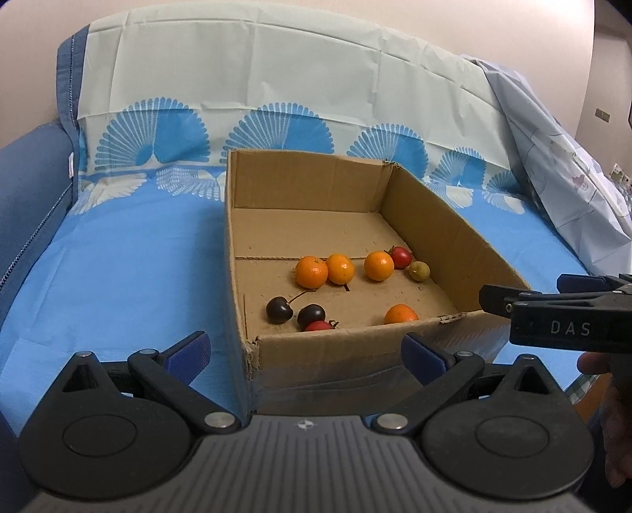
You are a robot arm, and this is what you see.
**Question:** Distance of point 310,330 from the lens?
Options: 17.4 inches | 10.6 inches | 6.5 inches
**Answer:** 10.6 inches

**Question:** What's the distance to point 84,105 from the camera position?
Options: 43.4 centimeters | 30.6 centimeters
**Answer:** 43.4 centimeters

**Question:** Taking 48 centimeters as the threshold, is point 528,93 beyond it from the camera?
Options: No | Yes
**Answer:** Yes

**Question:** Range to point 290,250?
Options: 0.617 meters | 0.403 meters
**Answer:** 0.403 meters

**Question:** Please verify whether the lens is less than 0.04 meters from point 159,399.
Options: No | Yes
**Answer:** No

